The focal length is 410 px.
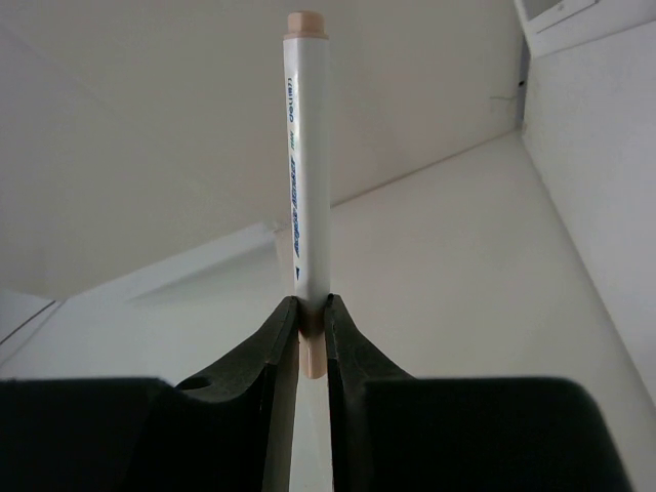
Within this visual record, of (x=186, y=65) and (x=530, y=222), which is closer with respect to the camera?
(x=186, y=65)

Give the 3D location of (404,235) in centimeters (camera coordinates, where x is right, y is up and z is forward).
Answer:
(15.2, 2.8, 83.2)

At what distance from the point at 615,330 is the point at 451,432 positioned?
777 millimetres

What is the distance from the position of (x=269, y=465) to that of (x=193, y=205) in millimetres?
750

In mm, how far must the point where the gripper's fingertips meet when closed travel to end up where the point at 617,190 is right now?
453

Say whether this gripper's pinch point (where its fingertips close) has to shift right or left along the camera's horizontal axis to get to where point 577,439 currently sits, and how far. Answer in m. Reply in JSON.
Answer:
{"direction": "right", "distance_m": 0.024}

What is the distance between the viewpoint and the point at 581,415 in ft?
0.10

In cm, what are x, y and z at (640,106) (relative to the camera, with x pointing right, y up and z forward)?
(27.4, 12.7, 35.4)

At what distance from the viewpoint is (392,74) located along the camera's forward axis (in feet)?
1.95

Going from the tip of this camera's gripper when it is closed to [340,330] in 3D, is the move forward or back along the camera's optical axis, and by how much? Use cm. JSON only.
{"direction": "back", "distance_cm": 4.6}

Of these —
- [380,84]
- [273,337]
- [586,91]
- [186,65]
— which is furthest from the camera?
[380,84]

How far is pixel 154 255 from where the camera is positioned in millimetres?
895

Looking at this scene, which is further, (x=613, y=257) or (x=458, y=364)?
(x=458, y=364)

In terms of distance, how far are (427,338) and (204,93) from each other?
56.0 centimetres

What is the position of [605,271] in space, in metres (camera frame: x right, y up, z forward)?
(0.394, -0.032, 0.574)

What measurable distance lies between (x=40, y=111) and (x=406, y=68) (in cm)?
49.1

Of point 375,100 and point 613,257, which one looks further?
point 375,100

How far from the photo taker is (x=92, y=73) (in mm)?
472

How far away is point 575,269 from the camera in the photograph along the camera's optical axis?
704mm

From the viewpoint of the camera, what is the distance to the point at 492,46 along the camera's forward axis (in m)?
0.59

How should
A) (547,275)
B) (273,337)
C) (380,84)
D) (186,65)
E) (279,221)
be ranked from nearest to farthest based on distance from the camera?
(273,337)
(186,65)
(380,84)
(547,275)
(279,221)

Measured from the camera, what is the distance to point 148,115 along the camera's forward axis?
547 mm

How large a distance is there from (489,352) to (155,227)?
672mm

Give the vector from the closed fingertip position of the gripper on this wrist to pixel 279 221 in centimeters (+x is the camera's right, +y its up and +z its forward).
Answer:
(-10.7, 7.9, 75.2)

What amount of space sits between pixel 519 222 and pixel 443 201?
149 millimetres

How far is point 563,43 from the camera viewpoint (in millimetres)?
167

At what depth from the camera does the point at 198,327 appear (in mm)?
898
